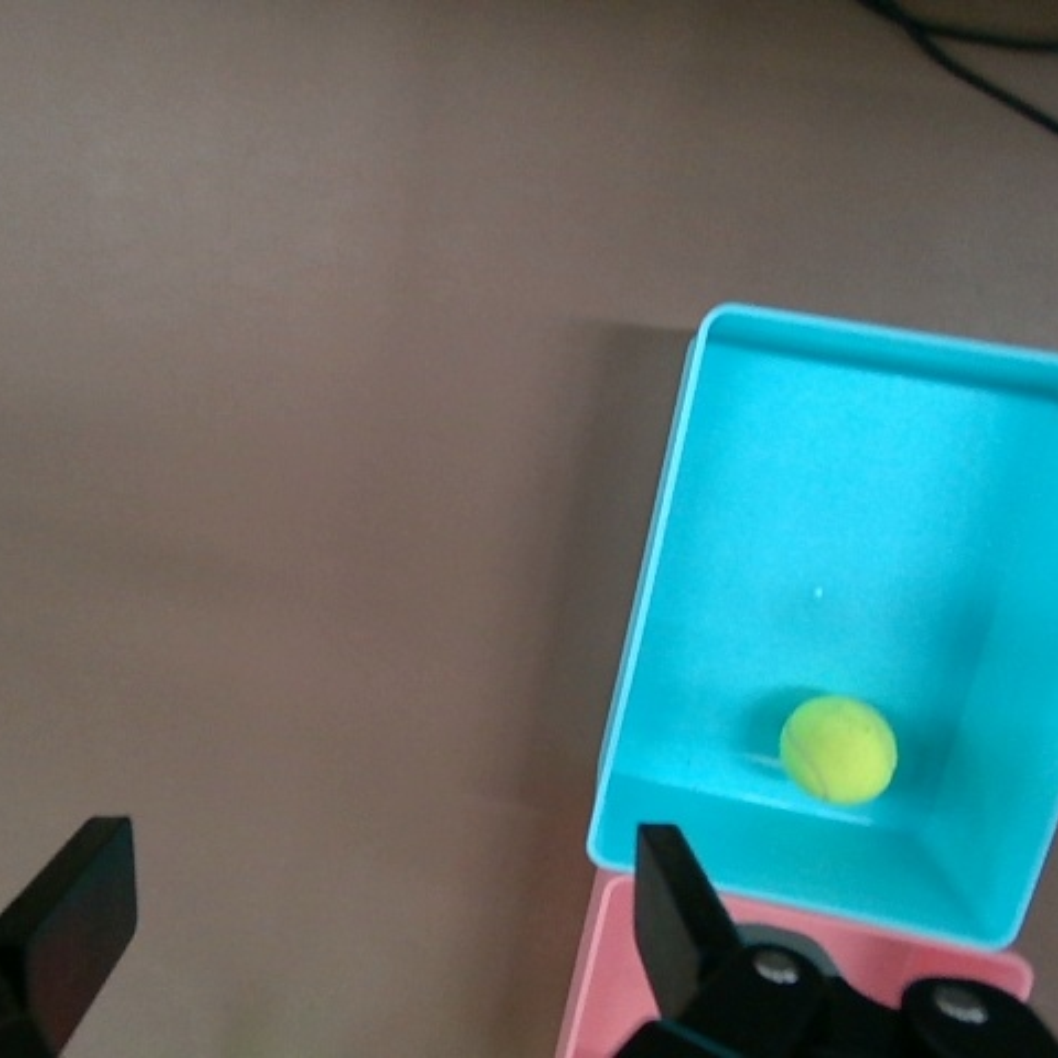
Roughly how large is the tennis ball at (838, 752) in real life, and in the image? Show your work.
True size ≈ 6.5 cm
Edges: (838, 695), (838, 805)
Size in the image = 805 - 695 = 110 px
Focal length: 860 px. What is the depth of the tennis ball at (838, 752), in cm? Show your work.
Depth = focal length × true size / size in the image = 860 × 6.5 / 110 = 50.8 cm
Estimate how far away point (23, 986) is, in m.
0.11
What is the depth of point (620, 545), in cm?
55.0
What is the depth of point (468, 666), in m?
0.58
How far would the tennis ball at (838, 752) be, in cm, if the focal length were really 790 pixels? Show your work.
Depth = focal length × true size / size in the image = 790 × 6.5 / 110 = 46.7 cm
